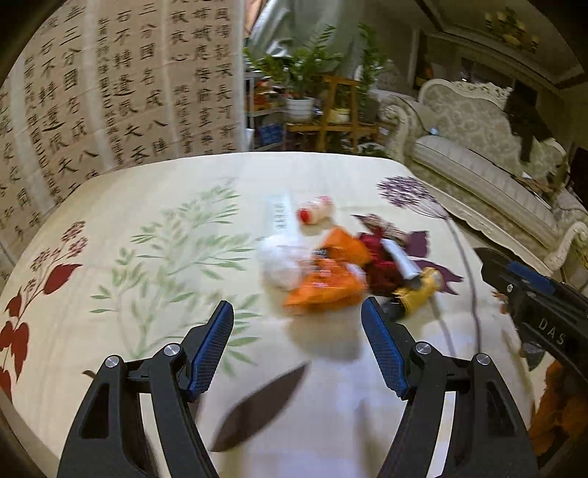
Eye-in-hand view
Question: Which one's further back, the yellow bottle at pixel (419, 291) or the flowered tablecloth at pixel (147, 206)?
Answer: flowered tablecloth

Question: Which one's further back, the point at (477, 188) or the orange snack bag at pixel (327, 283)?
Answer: point at (477, 188)

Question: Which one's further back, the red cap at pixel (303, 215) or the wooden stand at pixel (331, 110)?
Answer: wooden stand

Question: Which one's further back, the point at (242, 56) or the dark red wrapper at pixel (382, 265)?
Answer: point at (242, 56)

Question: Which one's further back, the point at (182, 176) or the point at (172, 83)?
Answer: point at (172, 83)

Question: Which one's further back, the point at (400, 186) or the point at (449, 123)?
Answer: point at (449, 123)

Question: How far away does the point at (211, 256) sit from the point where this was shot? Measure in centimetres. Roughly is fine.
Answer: 21

